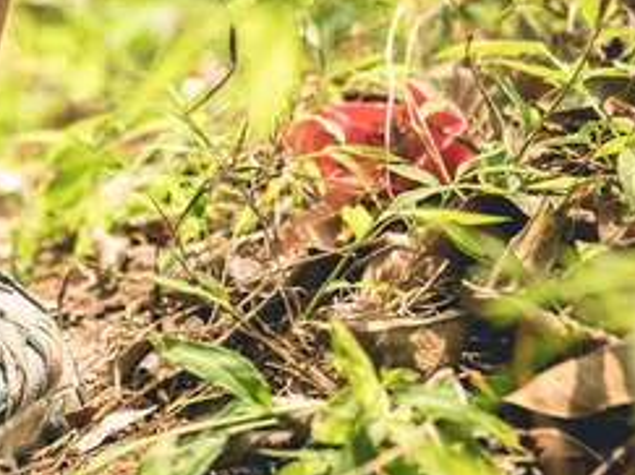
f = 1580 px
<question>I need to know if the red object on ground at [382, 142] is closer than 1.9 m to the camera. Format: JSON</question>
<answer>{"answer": true}</answer>
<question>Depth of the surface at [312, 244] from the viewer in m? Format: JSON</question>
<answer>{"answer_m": 0.866}</answer>
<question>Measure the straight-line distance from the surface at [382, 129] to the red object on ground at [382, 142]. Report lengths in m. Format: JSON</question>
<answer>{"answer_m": 0.012}</answer>
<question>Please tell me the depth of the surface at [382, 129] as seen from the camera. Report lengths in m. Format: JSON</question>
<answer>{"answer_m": 0.921}</answer>
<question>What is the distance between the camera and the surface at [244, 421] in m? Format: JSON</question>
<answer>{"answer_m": 0.737}</answer>
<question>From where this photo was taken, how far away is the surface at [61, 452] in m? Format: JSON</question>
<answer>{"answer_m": 0.835}</answer>
